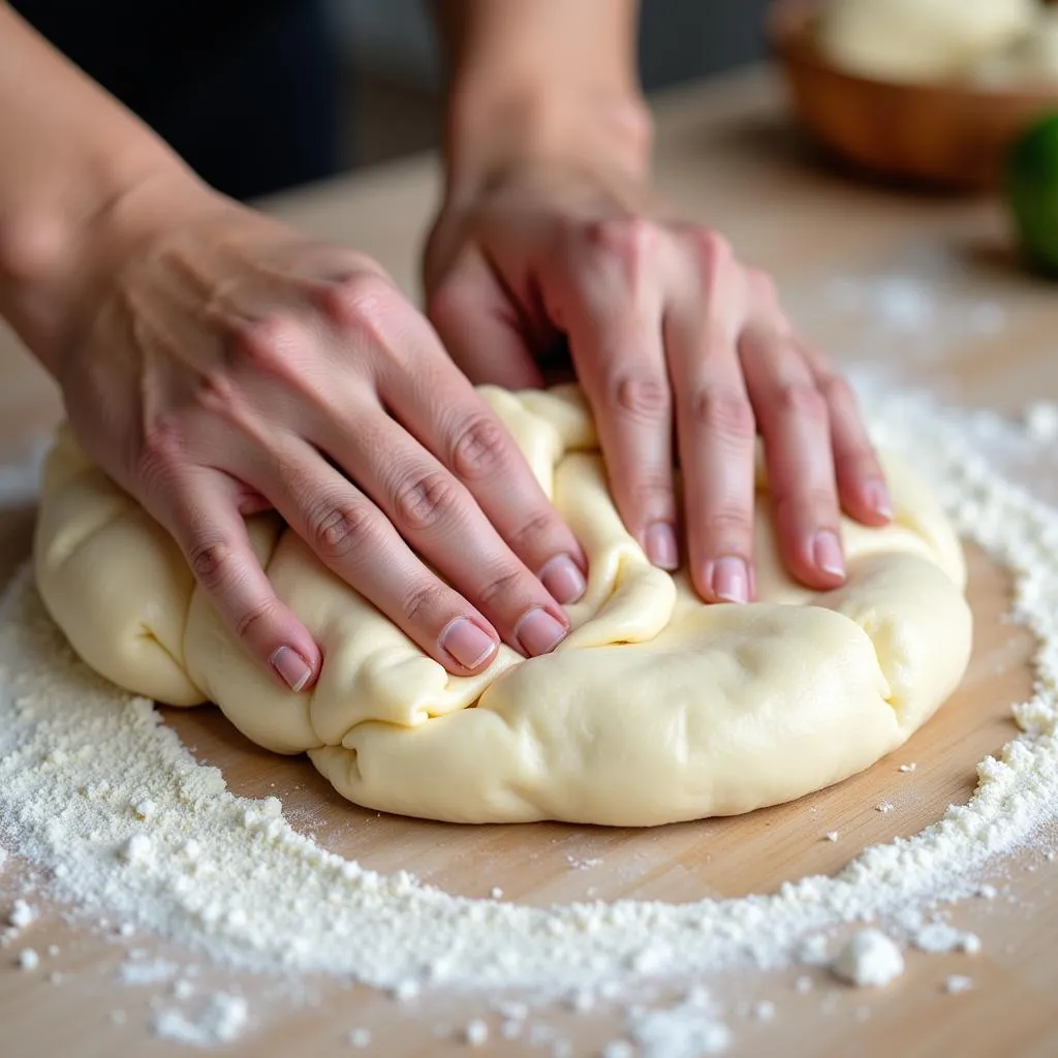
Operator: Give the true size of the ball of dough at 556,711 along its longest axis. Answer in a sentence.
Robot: A ruler laid along the ball of dough at 556,711 would read about 27.0 cm.
